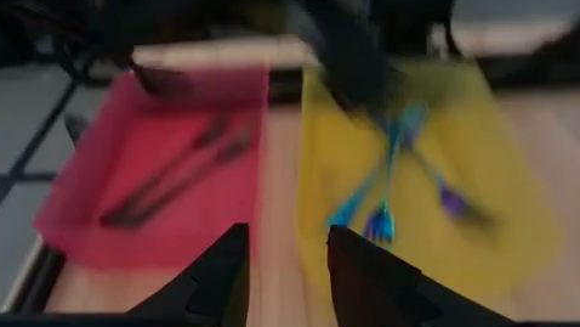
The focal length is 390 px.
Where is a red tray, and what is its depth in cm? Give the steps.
Pixel: (90, 186)
Opposite edges: (63, 167), (258, 170)
Size in pixels = √((258 − 63)² + (170 − 167)²) = 195 px
Real size ≈ 19.5 cm
Distance from the camera = focal length × real size / size in pixels = 390 × 19.5 / 195 = 39.0 cm
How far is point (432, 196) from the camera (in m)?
0.39
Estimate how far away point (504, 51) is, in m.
0.56
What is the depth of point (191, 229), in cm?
38.5
